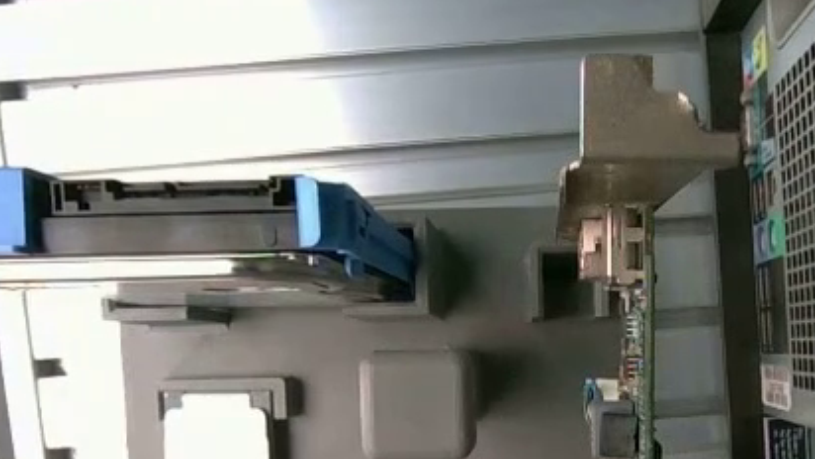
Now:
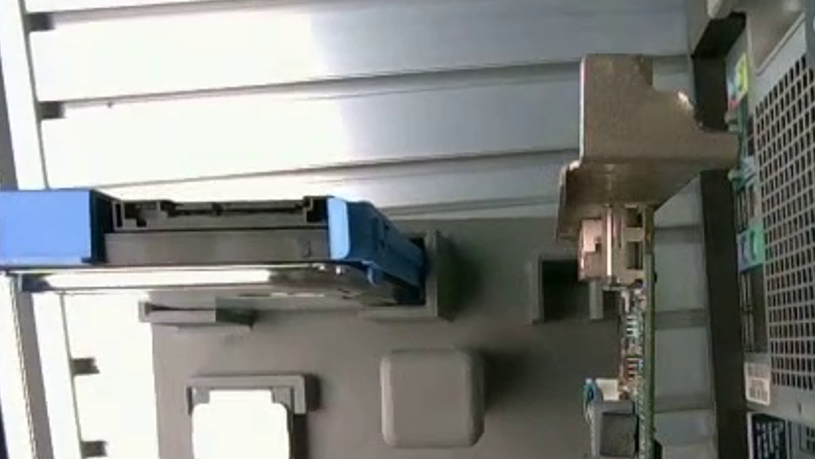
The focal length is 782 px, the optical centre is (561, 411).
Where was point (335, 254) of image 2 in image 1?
[304, 241]
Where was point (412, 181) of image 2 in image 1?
[408, 167]
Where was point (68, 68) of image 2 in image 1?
[30, 44]
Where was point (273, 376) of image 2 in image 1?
[252, 379]
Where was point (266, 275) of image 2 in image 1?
[229, 266]
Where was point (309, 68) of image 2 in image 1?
[297, 45]
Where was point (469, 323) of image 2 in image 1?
[463, 322]
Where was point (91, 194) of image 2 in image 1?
[25, 173]
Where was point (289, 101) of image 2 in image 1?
[269, 82]
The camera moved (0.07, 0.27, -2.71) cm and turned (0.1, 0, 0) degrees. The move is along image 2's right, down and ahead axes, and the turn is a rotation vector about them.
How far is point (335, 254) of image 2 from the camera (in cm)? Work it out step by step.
Same point in image 1: (304, 241)
Lens distortion: small
With the camera's turn undone = (304, 241) rotated by (-0.1, 0, 0) degrees = (304, 242)
Shift in x = 304 - 335 = -31 px
Pixels from centre = 304 - 561 = -257 px
Depth = (focal length · move right - pixels from centre · move ahead) / shift = (782 · 0.07 - (-257) · (-2.71)) / (-31) = (54.74 - 696.47) / (-31) = -641.73 / (-31) = 20.7 cm
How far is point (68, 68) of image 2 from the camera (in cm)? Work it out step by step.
Same point in image 1: (30, 44)
Lens distortion: too large to triangulate
Estimated depth ≈ 36.2 cm
